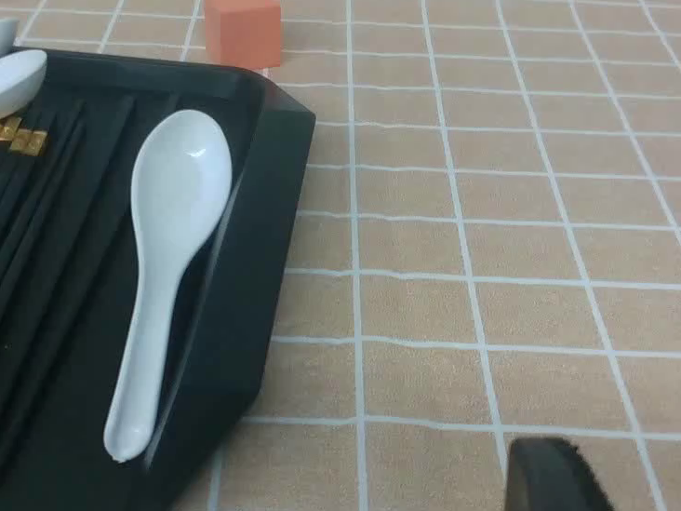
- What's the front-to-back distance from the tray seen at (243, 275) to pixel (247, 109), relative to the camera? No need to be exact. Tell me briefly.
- Around 127 mm, I think.
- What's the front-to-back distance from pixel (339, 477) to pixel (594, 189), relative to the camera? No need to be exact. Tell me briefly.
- Around 136 mm, I think.
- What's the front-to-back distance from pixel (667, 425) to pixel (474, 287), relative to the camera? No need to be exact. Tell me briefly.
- Around 51 mm, I think.
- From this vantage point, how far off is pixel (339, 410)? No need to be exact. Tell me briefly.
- Roughly 306 mm.
